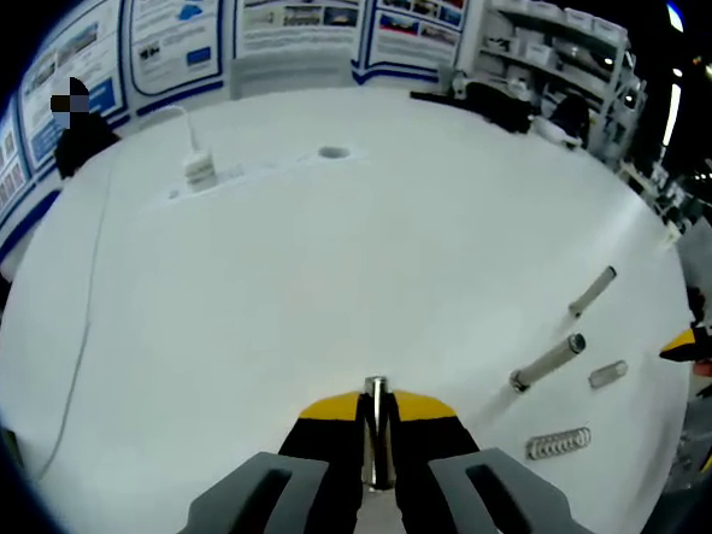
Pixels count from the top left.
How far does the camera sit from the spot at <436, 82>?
74.0 in
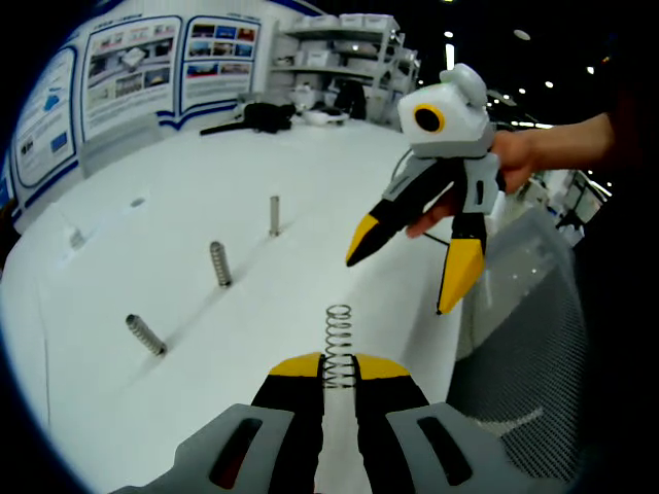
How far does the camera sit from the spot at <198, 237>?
10.7 in
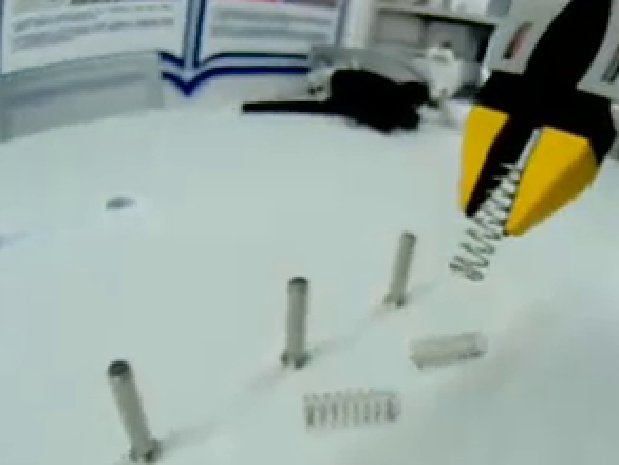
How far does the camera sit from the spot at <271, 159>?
26.3 in
